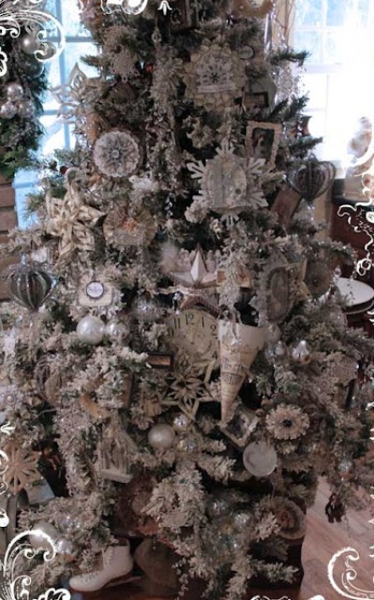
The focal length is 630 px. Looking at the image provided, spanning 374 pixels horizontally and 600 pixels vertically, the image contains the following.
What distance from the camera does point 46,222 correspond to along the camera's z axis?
161 centimetres

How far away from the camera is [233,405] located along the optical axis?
1508 mm

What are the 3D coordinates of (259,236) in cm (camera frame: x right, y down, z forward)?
(17, -15, 152)

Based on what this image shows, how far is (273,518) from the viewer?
154cm

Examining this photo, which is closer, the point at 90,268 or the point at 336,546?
the point at 90,268

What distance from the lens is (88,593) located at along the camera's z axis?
1696 mm

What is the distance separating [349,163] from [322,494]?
5.98 feet

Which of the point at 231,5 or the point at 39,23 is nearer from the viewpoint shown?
the point at 231,5

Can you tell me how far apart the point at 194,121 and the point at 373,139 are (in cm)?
159

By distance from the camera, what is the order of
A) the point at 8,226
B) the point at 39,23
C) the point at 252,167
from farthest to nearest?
1. the point at 8,226
2. the point at 39,23
3. the point at 252,167

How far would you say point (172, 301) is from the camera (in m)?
1.60

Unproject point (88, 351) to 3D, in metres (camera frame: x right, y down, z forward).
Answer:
(-0.24, 0.12, 1.53)

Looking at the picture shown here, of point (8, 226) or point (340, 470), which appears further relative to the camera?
point (8, 226)

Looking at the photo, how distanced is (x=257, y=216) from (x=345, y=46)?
213 cm

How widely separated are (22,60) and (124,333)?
1210 millimetres

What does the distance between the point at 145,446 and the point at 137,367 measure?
0.24m

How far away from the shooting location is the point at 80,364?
4.95 feet

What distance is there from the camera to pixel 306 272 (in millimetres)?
1701

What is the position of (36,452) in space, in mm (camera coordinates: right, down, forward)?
(-394, 397, 1654)

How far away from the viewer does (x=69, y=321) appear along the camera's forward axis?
5.33 ft

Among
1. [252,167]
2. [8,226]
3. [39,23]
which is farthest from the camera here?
[8,226]

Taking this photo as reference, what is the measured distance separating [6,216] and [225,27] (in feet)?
4.33

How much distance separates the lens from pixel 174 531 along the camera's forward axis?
1.51 meters
